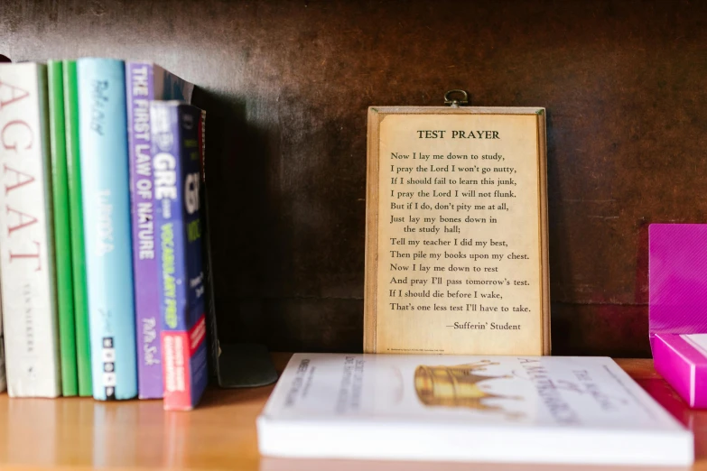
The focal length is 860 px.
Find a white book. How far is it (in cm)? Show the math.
Location: (467, 411)
Endpoints: (268, 404), (691, 433)
Apparent span = sqrt((691 - 268)^2 + (433 - 404)^2) = 424 px
Actual span ≈ 24.3 cm
Depth = focal length * actual span / apparent span = 860 * 24.3 / 424 = 49.3 cm
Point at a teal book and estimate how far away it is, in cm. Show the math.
Location: (106, 226)
Endpoints: (98, 60), (115, 396)
Apparent span = sqrt((115 - 98)^2 + (396 - 60)^2) = 336 px
Actual span ≈ 20.8 cm
Depth = focal length * actual span / apparent span = 860 * 20.8 / 336 = 53.2 cm
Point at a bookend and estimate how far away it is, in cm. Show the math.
Location: (227, 355)
Endpoints: (194, 89), (240, 387)
Apparent span = sqrt((240 - 194)^2 + (387 - 89)^2) = 302 px
Actual span ≈ 20.6 cm
Depth = focal length * actual span / apparent span = 860 * 20.6 / 302 = 58.7 cm
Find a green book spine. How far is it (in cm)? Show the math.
Location: (60, 228)
Endpoints: (52, 60), (69, 393)
Apparent span = sqrt((69 - 52)^2 + (393 - 60)^2) = 333 px
Actual span ≈ 21.0 cm
Depth = focal length * actual span / apparent span = 860 * 21.0 / 333 = 54.2 cm
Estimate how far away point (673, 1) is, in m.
0.61
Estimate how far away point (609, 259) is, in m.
0.63
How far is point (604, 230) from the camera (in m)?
0.63
